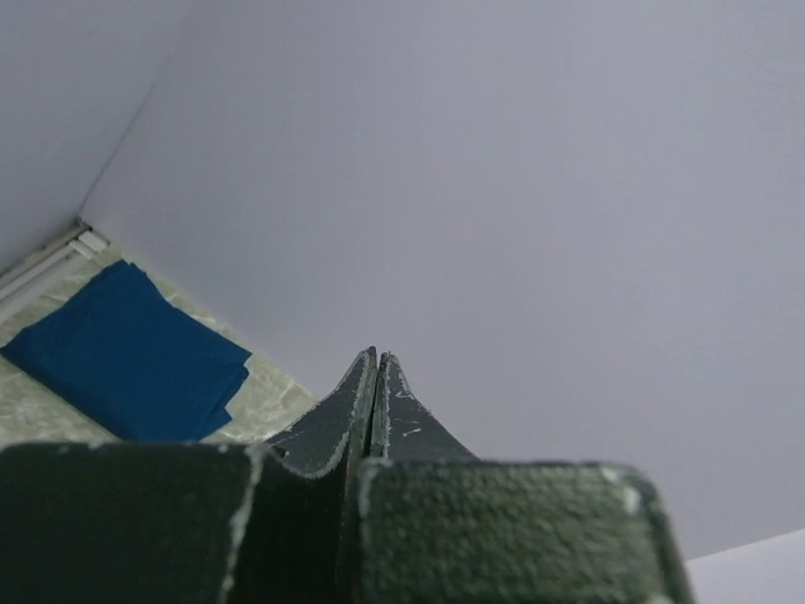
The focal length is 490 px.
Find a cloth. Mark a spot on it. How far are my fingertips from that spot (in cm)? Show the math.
Where the fingertips would meet: at (381, 363), depth ≈ 14.9 cm
Cloth: at (155, 376), depth ≈ 61.3 cm
Ahead = object depth − fingertip depth = 61.3 − 14.9 = 46.4 cm
Right of the fingertips ≈ -30.1 cm
Down from the fingertips ≈ 7.2 cm
Distance = √(ahead² + right² + down²) = √(46.4² + (-30.1)² + 7.2²) = 55.8 cm
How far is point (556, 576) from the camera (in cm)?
2.9
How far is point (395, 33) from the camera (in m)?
0.517
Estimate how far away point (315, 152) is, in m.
0.605
